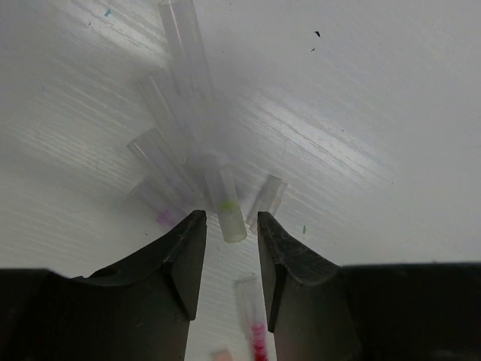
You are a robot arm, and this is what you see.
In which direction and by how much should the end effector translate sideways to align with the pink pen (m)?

0.011 m right

